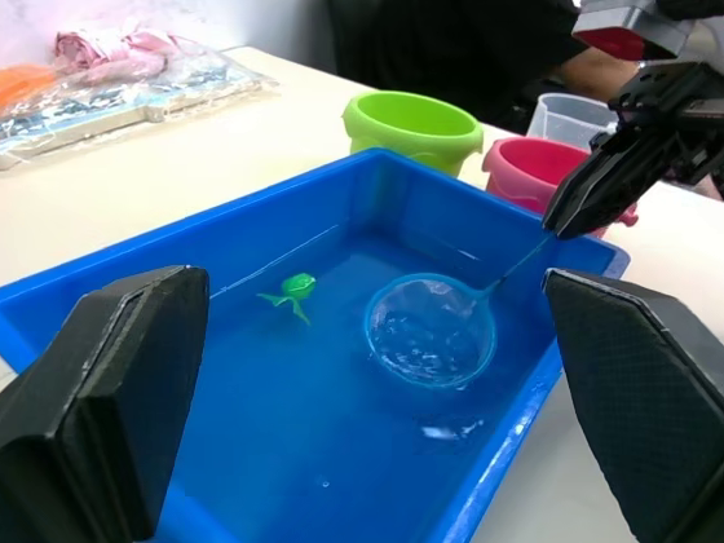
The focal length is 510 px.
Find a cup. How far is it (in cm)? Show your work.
Position in the image: (423, 141)
Edges: (343, 113), (481, 145)
Size in pixels = sqrt((481 - 343)^2 + (145 - 113)^2) = 142 px
Physical size ≈ 11.7 cm
Distance from the camera = focal length * physical size / size in pixels = 510 * 11.7 / 142 = 42.0 cm
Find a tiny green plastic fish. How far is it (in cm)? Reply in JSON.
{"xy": [300, 285], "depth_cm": 31.8}
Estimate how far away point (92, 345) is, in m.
0.06
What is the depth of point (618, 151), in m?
0.26
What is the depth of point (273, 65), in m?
0.79
